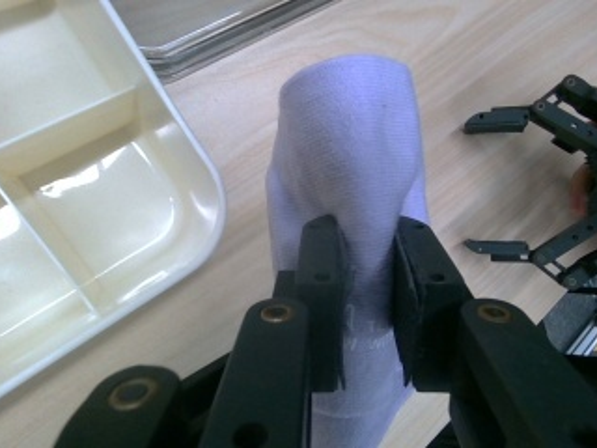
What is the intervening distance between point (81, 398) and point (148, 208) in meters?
0.093

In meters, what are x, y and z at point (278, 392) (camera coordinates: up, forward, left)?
(-0.022, 0.053, 0.002)

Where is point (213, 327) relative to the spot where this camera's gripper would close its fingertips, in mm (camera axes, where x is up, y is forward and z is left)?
(-47, 104, 61)

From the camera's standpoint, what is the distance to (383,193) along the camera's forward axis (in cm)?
8.8

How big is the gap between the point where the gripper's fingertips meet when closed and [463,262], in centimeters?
19.6

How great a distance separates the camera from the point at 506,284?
296mm

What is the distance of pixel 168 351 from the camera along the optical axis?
20.8 centimetres

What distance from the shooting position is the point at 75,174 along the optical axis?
0.192 m

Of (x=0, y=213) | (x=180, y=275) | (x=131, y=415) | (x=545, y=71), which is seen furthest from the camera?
(x=545, y=71)

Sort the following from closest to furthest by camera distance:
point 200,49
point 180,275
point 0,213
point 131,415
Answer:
point 131,415, point 180,275, point 0,213, point 200,49

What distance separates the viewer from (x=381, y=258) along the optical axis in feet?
0.302

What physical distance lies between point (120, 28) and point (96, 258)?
0.356 ft

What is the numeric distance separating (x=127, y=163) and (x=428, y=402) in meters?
0.236

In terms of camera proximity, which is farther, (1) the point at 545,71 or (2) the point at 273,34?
(1) the point at 545,71

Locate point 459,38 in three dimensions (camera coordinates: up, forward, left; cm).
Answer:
(13.3, 28.2, -11.6)

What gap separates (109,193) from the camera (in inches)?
7.77

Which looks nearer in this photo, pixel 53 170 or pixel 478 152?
pixel 53 170

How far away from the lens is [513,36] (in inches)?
11.89

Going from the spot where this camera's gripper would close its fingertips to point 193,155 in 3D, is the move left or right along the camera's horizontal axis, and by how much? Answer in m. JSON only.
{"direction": "left", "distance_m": 0.053}

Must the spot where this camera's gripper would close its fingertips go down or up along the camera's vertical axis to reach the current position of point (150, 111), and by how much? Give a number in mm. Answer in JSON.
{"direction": "up", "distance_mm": 50}

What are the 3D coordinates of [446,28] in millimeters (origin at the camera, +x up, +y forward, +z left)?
(137, 277, -105)

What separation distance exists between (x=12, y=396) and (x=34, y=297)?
0.044 m

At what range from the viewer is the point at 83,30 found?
0.606 feet

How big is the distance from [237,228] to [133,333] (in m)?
0.072

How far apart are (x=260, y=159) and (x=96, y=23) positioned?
99 millimetres

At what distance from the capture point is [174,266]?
0.686 ft
